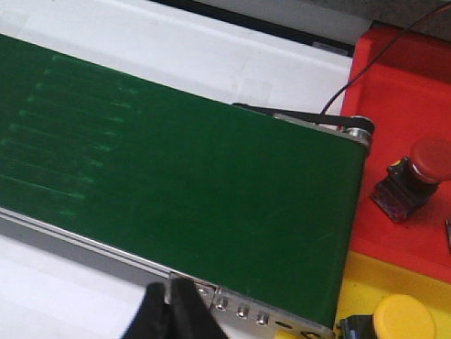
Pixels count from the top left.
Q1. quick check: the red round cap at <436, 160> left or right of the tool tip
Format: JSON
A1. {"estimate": "right"}

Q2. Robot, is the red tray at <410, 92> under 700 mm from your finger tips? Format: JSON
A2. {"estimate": true}

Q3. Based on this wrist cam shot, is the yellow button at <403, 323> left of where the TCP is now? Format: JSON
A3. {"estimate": false}

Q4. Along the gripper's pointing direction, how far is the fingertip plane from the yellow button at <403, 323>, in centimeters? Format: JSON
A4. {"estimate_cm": 13.3}

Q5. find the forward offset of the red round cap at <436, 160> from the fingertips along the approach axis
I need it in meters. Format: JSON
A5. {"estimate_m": 0.220}

